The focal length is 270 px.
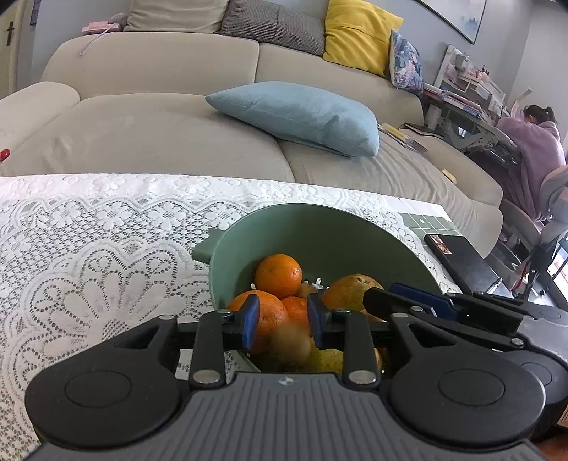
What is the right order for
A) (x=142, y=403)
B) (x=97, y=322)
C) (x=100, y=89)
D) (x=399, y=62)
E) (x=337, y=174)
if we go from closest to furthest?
(x=142, y=403) < (x=97, y=322) < (x=337, y=174) < (x=100, y=89) < (x=399, y=62)

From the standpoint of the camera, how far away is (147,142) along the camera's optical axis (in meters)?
0.462

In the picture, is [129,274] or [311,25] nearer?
[129,274]

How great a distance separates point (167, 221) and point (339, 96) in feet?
2.025

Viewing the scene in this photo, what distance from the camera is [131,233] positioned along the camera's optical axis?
27.7cm

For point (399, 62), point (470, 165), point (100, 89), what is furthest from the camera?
point (399, 62)

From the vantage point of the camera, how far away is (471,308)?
138mm

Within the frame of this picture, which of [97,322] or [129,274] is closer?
[97,322]

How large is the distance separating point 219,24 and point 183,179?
0.970 m

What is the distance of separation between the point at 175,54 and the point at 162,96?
0.982 feet

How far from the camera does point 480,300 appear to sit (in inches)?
5.38

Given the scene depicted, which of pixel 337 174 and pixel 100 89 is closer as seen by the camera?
pixel 337 174

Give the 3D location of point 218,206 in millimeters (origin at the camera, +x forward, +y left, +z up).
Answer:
(359, 93, 42)

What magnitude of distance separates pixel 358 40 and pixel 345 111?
76.4cm

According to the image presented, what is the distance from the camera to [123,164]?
39.3 centimetres

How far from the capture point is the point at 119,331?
185 millimetres

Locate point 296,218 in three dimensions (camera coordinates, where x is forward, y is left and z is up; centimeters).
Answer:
(25.6, -1.1, 1.9)

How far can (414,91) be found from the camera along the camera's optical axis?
119.4 cm

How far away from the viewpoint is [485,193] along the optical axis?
2.856ft

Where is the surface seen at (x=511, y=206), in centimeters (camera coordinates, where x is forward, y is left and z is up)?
(104.3, -122.6, 16.6)

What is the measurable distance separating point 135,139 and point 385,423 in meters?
0.585

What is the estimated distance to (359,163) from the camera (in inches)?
25.50

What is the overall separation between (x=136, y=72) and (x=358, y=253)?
1.082m
